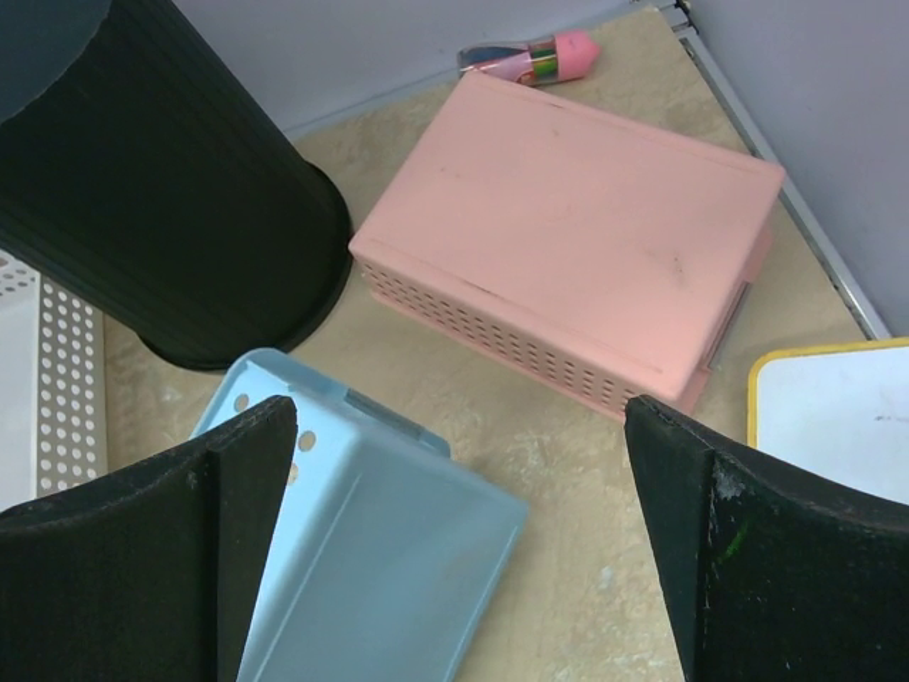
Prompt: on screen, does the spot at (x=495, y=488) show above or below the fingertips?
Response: In the camera image, the spot at (x=495, y=488) is below the fingertips.

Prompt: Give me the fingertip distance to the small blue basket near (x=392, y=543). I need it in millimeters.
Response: I estimate 138 mm.

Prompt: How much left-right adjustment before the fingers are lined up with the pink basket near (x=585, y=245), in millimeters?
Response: For the pink basket near (x=585, y=245): 88 mm right.

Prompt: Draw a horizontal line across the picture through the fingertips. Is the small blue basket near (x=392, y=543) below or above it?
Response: The small blue basket near (x=392, y=543) appears below the fingertips in the picture.

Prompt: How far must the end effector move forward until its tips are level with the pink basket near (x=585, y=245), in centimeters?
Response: Approx. 22.4 cm.

